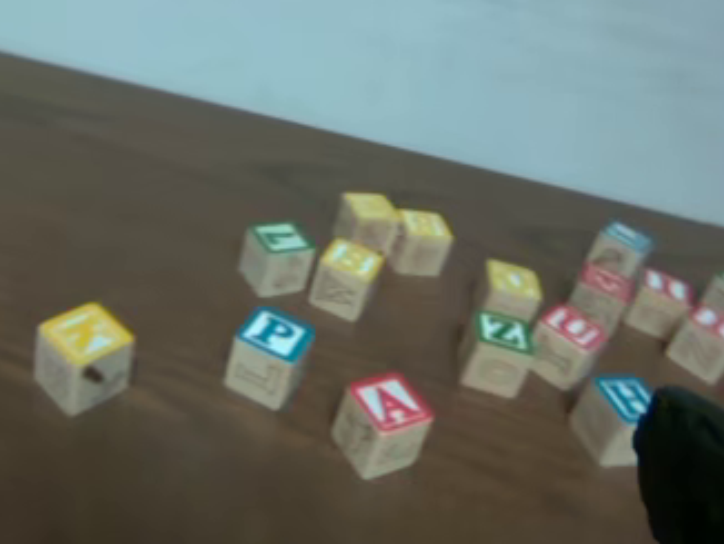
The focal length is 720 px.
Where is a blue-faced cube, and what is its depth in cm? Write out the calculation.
Location: (272, 340)
Edges: (249, 395), (288, 316)
Size in the image = √((288 - 249)² + (395 - 316)²) = 88 px
True size ≈ 4.1 cm
Distance from the camera = focal length × true size / size in the image = 720 × 4.1 / 88 = 33.5 cm
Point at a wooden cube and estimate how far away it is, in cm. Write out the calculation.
Location: (385, 416)
Edges: (349, 387), (411, 462)
Size in the image = √((411 - 349)² + (462 - 387)²) = 97 px
True size ≈ 4.4 cm
Distance from the camera = focal length × true size / size in the image = 720 × 4.4 / 97 = 32.7 cm
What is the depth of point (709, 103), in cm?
58.1
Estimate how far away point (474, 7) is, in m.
0.567
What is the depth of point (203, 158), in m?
0.537
